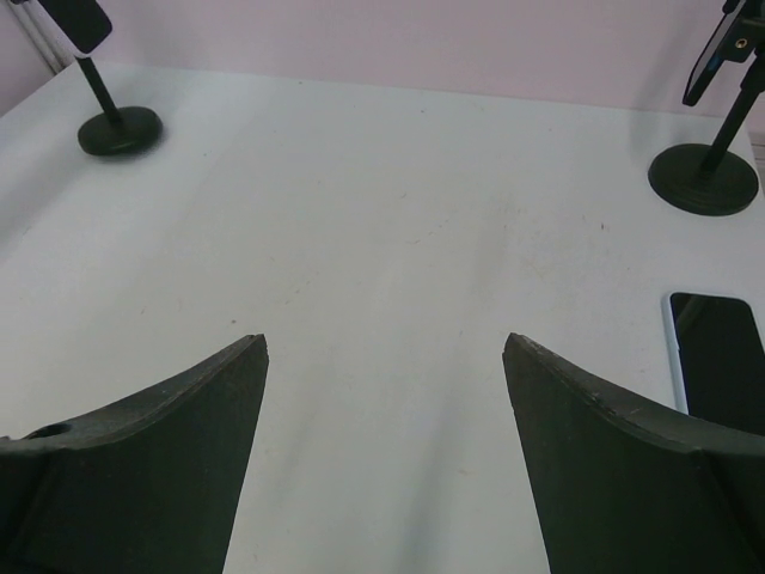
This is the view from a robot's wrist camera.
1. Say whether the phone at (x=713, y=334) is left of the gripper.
No
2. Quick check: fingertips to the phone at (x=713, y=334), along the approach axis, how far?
5.9 in
